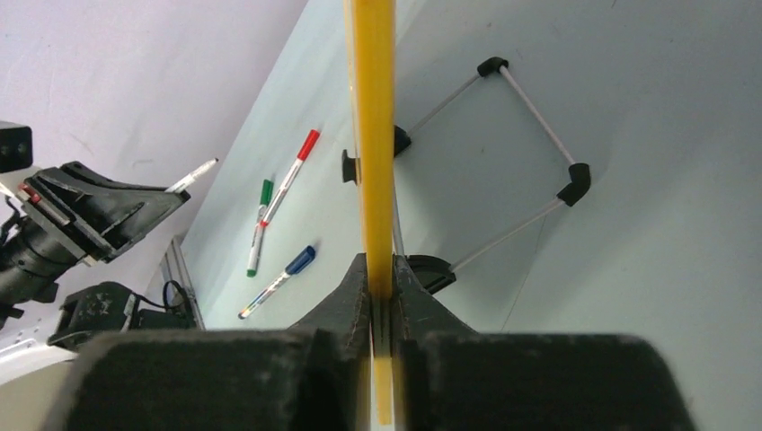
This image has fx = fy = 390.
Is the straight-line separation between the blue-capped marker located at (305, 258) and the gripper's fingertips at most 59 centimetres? Yes
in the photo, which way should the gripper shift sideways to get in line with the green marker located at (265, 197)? Left
